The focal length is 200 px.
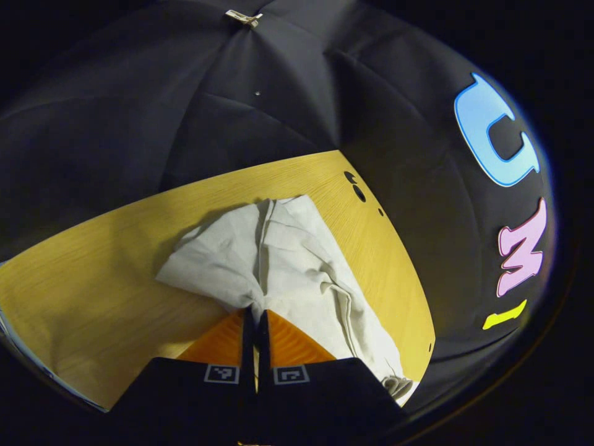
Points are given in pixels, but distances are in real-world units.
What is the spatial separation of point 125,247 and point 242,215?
0.10m

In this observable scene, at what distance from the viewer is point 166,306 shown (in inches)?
3.82

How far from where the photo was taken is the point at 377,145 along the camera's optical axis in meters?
0.49

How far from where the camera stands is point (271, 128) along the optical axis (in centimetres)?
51.5

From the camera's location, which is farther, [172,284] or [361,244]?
[361,244]

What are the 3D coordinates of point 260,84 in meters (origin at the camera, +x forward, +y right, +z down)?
(0.386, -0.068, -0.404)

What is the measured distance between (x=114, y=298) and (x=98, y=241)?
4.5cm

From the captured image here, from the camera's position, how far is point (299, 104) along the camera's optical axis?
0.46m

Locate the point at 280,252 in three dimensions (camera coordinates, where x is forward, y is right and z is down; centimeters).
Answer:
(17.5, -1.4, 3.0)

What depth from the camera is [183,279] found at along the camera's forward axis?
0.10m

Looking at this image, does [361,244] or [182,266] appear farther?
[361,244]

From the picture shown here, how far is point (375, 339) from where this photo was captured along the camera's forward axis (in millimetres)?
201

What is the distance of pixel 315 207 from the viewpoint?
26.3 cm

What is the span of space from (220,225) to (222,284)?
5.4cm

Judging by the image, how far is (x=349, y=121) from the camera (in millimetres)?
488

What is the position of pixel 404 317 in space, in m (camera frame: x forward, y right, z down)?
(0.364, 0.267, 0.240)

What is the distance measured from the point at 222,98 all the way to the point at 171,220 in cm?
44.0

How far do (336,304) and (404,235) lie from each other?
20.39 inches

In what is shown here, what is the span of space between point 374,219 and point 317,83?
42.1cm

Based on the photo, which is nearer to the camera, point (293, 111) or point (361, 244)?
point (361, 244)

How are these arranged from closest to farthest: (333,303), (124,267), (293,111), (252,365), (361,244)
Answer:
1. (252,365)
2. (124,267)
3. (333,303)
4. (361,244)
5. (293,111)

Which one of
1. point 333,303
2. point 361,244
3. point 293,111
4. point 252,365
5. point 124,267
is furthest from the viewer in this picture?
point 293,111

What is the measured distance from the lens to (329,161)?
0.46 metres
